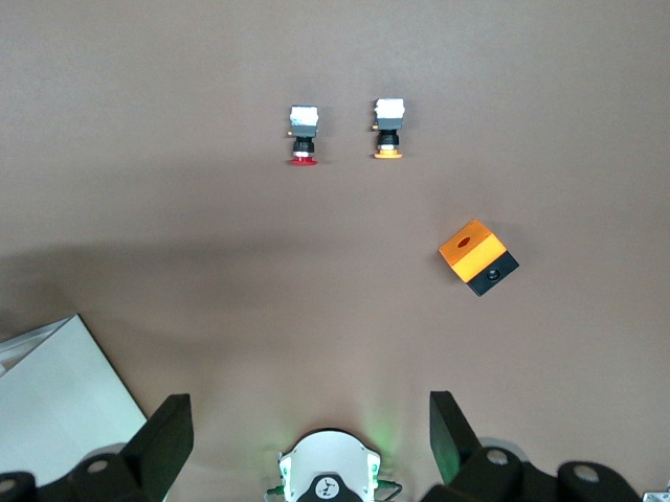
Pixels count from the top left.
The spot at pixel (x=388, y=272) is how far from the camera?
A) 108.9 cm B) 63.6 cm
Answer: B
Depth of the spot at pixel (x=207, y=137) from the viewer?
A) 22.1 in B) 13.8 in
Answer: A
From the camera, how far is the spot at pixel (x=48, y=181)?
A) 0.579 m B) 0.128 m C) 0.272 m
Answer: A
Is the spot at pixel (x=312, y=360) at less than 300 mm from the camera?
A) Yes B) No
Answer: B
